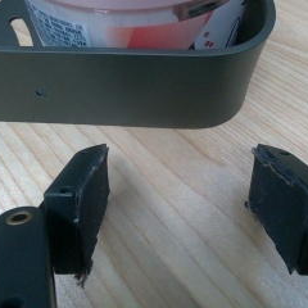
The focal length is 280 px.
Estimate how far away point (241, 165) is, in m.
0.116
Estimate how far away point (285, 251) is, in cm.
7.2
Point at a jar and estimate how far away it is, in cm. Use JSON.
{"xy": [125, 25], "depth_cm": 8.7}
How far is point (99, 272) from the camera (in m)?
0.096
